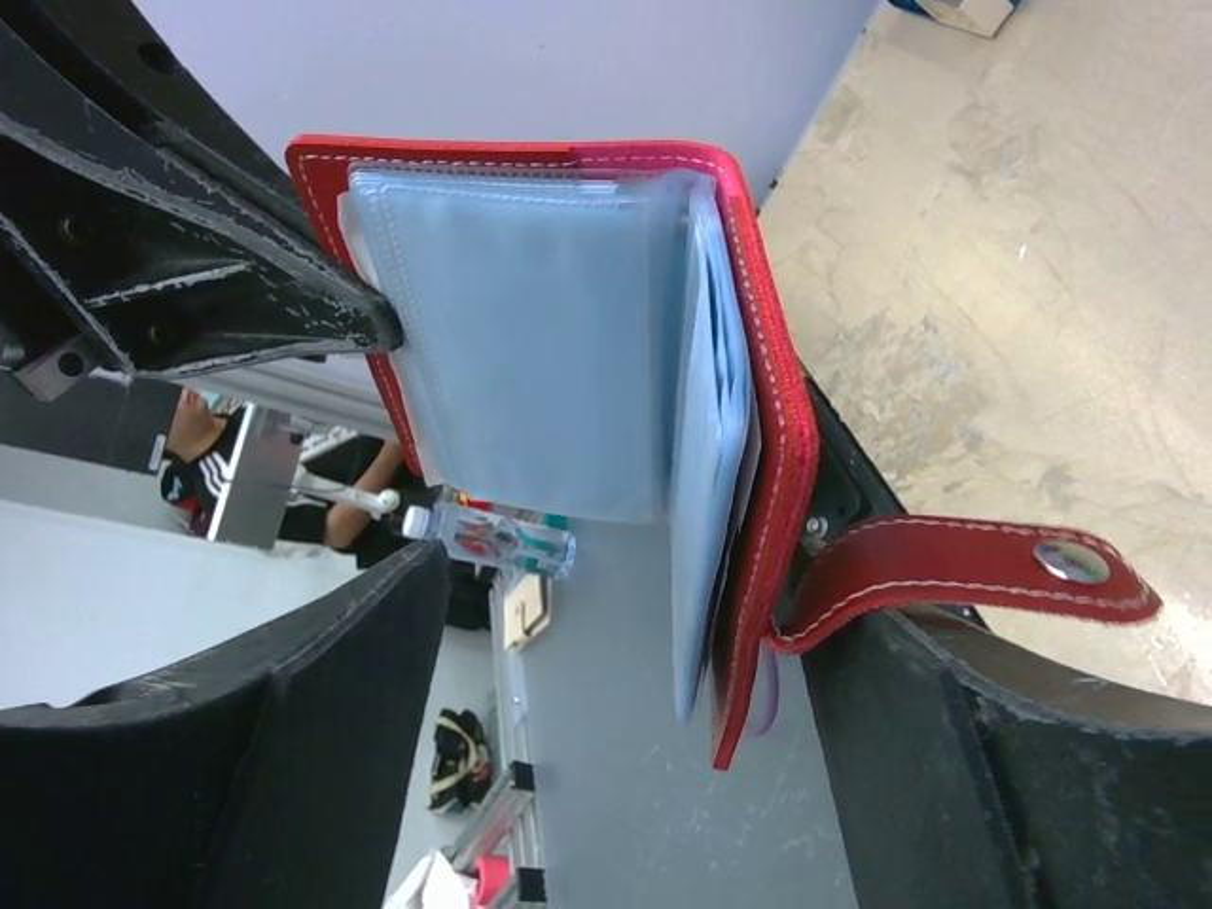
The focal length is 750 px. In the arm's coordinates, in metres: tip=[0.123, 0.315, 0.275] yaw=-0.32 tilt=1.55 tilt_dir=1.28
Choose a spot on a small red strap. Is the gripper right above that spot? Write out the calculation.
Small red strap: pixel (906, 559)
Where the gripper would land: right of the picture
Offset right in the picture: about 0.056 m (measured parallel to the ground, though from here the point appears left of the landing spot)
Offset up in the picture: about -0.026 m
Picture right, in the arm's axes = (cos(yaw), sin(yaw)) = (cos(-0.32), sin(-0.32)) = (0.949, -0.315)
Picture up, in the arm's axes = (-sin(yaw), cos(yaw)) = (0.315, 0.949)
Move = offset right * picture right + offset up * picture up = 0.056 * (0.949, -0.315) + (-0.026) * (0.315, 0.949) = (0.045, -0.042) m
Goal = tip + move = (0.123, 0.315) + (0.045, -0.042) = (0.168, 0.273) m
Distance to move = sqrt(0.045^2 + (-0.042)^2) = 0.062 m
Lined up (within 0.02 m)? 0.062 >= 0.02, so no
